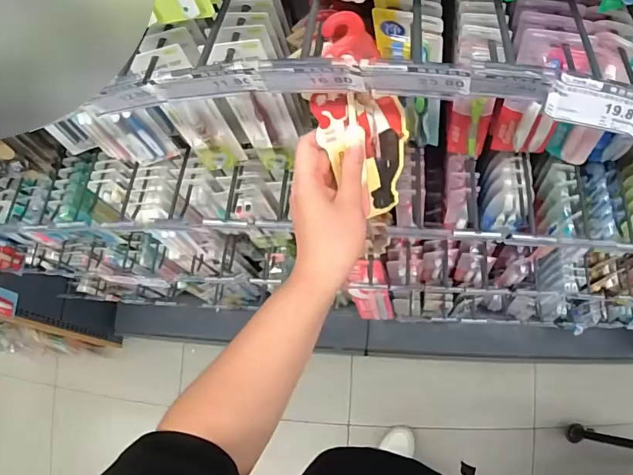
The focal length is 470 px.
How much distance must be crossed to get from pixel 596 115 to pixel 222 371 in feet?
1.221

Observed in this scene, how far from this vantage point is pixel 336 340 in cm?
139.6

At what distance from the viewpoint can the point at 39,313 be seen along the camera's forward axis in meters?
1.248

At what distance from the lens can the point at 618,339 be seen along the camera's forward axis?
1.249 m

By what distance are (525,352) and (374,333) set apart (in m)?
0.491

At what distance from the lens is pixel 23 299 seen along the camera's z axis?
1168mm

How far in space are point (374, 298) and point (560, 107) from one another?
741 millimetres

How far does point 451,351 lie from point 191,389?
3.805ft

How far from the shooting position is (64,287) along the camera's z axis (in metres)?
1.296

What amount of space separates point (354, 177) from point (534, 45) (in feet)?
0.691

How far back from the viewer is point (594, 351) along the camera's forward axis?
129.4 cm

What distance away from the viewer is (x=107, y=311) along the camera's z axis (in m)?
1.516

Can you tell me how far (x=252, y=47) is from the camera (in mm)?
397

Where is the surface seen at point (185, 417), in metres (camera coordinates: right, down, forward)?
(-0.122, 0.158, 0.392)

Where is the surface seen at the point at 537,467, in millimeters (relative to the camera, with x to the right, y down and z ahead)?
(703, 742, 1271)

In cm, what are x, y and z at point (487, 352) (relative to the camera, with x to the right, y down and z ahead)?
(53.4, 36.0, 138.5)

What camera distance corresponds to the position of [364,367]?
4.904 feet
